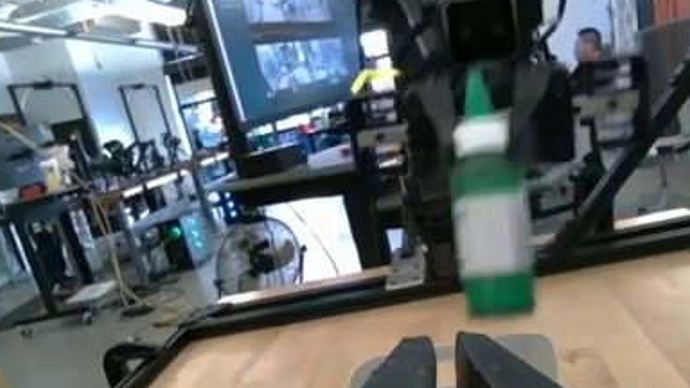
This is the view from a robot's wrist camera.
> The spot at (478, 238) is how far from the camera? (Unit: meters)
about 0.271 m
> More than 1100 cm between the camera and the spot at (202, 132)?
no
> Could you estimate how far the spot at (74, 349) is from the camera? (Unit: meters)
about 3.625 m
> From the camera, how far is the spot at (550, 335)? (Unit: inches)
about 21.5 in
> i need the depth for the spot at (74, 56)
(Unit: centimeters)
about 506.3 cm
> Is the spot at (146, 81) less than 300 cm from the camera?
no
